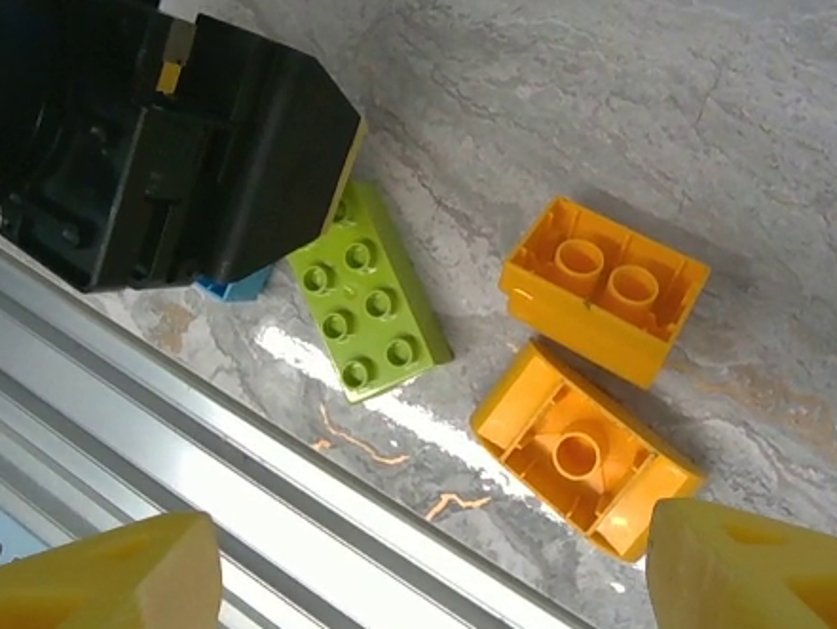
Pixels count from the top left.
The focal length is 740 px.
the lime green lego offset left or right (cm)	left: 1.8
